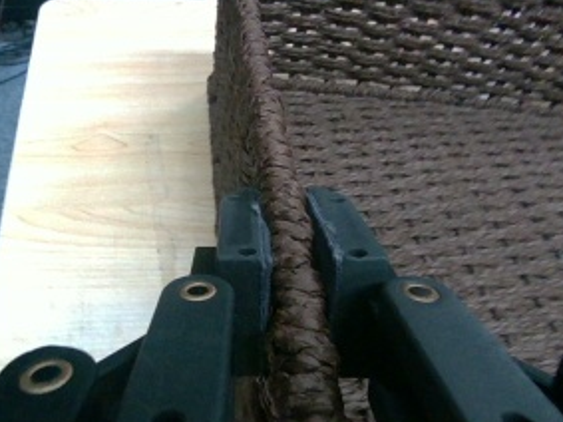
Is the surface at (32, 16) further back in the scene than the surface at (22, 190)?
Yes
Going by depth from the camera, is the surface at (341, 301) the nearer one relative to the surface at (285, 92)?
Yes
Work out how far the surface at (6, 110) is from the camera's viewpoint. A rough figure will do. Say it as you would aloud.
Forty-four inches
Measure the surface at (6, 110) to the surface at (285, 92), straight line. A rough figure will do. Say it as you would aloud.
Forty-five inches
